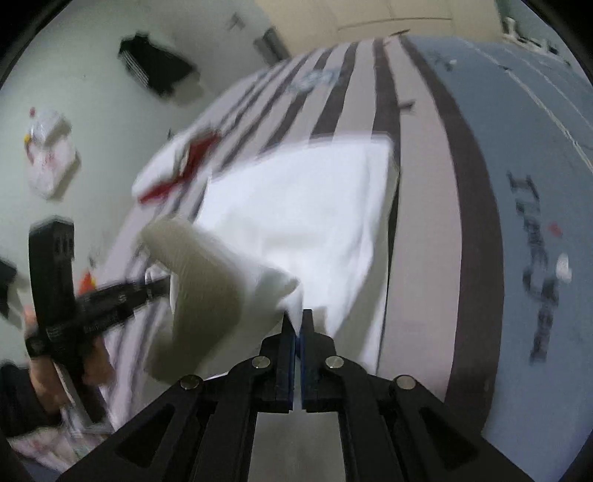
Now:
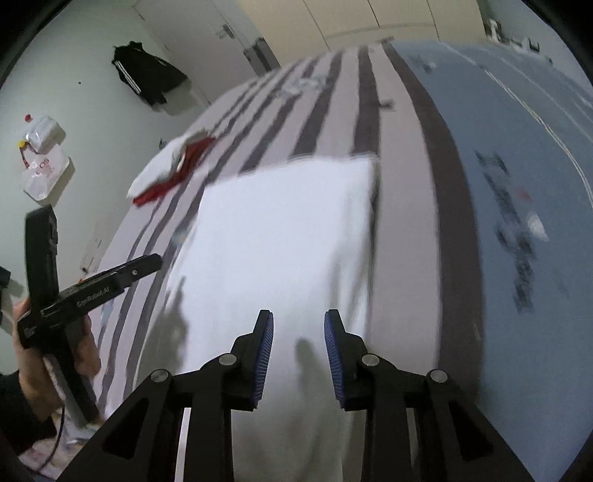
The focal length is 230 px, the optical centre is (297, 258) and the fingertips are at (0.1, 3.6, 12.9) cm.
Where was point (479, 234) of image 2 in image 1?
[505, 272]
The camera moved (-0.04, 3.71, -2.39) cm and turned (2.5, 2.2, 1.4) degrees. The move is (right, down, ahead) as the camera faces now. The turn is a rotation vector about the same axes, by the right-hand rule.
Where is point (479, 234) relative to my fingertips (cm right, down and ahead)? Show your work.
Same point in image 1: (505, 272)
Lens distortion: too large to triangulate
Depth by eye ≈ 15.9 cm
Right of the camera ≈ 16.6 cm
Down from the camera ≈ -2.2 cm
Offset = (right, down, depth) - fingertips = (16.6, -2.2, 15.9) - (0.1, 3.6, 12.9) = (16.5, -5.8, 3.0) cm
Would the fingertips close on that exact spot? no
